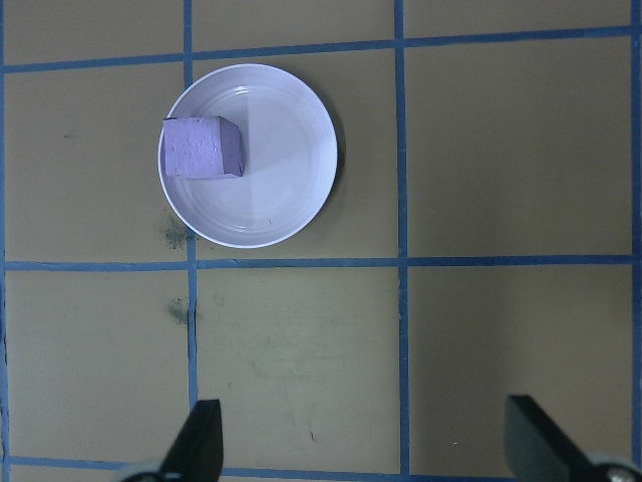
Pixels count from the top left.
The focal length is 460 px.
Q: In three-dimensional space, how far apart are the spot at <252, 466> and the spot at <417, 349>? Report lengths in meters.
A: Around 0.230 metres.
Q: Distance of the spot at <275, 293> from the lens? Report lengths in meters.
A: Approximately 0.522 metres.
Q: distance from camera to the spot at <352, 405>? Report lengths in meters.
A: The spot at <352, 405> sits about 0.512 metres away.
Q: Depth reading at the spot at <293, 367>? Report lengths in meters.
A: Roughly 0.520 metres.
Q: Estimate how far from the lens the spot at <487, 393> is. Report lengths in meters.
A: Close to 0.496 metres.
Q: Distance of the spot at <252, 466> from the lens? Report lengths in meters.
A: About 0.525 metres.
Q: Tell me the distance from the viewpoint to the spot at <417, 349>. Report lengths in meters.
A: Maybe 0.504 metres.
